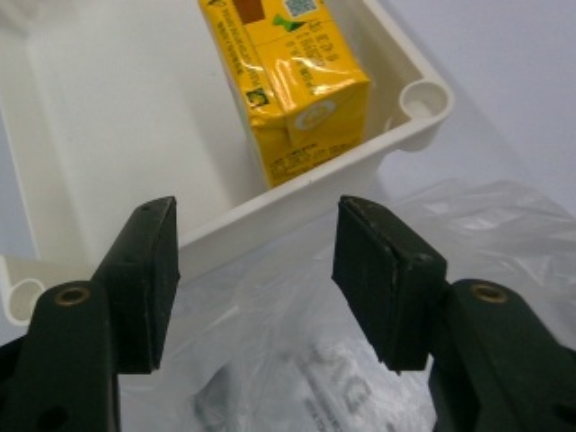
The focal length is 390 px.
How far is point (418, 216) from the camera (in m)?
0.208
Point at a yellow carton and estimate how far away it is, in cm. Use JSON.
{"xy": [301, 81], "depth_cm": 12.5}
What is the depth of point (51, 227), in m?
0.238
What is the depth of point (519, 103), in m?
0.217
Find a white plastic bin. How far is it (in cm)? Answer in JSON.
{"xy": [125, 130], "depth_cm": 26.8}
